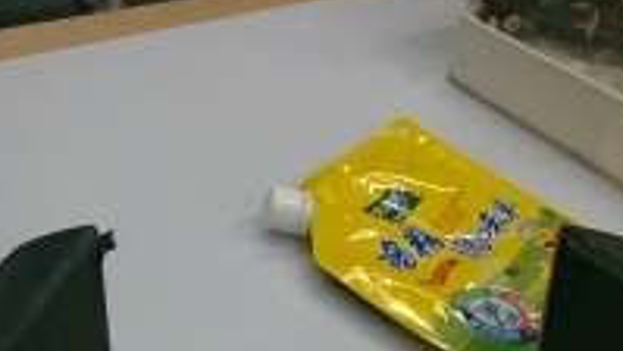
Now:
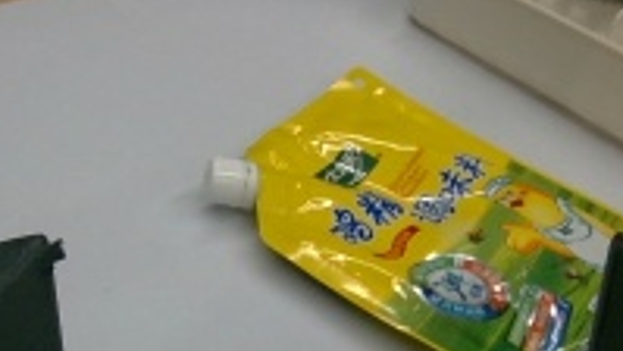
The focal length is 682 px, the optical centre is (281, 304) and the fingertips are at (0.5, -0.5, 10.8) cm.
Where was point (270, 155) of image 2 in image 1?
[323, 189]
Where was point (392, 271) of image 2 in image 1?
[436, 296]
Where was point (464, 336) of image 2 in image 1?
out of view
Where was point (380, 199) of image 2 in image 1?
[423, 233]
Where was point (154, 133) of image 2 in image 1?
[216, 164]
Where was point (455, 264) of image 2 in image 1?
[492, 294]
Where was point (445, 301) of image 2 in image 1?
[483, 325]
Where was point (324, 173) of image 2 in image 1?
[371, 208]
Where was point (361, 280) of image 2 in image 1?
[407, 302]
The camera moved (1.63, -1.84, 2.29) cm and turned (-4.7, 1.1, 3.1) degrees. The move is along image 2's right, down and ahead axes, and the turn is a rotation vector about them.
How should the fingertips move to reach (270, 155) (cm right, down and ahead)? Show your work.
Match in image 1: (323, 189)
Lens distortion: small
With the camera's turn undone = (323, 189) rotated by (4.7, -1.1, -3.1) degrees = (303, 129)
Shift in x = 303 − 270 = 33 px
Pixels from centre = 303 − 281 = 22 px
Depth = (focal length × move right − pixels from centre × move ahead) ÷ shift = (682 × 1.63 − 22 × 2.29) ÷ 33 = (1111.66 − 50.38) ÷ 33 = 1061.28 ÷ 33 = 32.2 cm
Right of the camera = (x − centre x) × depth ÷ focal length = (270 − 281) × 32.2 ÷ 682 = -0.5 cm
Down from the camera = (y − centre y) × depth ÷ focal length = (155 − 304) × 32.2 ÷ 682 = -7.0 cm
From the fingertips = (right, down, depth) − fingertips = (-0.5, -7.0, 32.2) − (0.5, -0.5, 10.8) = (-1.0, -6.5, 21.4) cm
Between the fingers? no
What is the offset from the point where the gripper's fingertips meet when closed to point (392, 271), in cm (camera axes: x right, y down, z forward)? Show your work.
Match in image 1: (436, 296)
Lens distortion: small
With the camera's turn undone = (436, 296) rotated by (4.7, -1.1, -3.1) degrees = (421, 232)
Shift in y = 232 − 271 = -39 px
Pixels from centre = 232 − 304 = -72 px
Depth = (focal length × move down − pixels from centre × move ahead) ÷ shift = (682 × (-1.84) − (-72) × 2.29) ÷ (-39) = (-1254.88 − (-164.88)) ÷ (-39) = -1090 ÷ (-39) = 27.9 cm
Right of the camera = (x − centre x) × depth ÷ focal length = (392 − 281) × 27.9 ÷ 682 = 4.5 cm
Down from the camera = (y − centre y) × depth ÷ focal length = (271 − 304) × 27.9 ÷ 682 = -1.3 cm
From the fingertips = (right, down, depth) − fingertips = (4.5, -1.3, 27.9) − (0.5, -0.5, 10.8) = (4.0, -0.8, 17.1) cm
Between the fingers? no
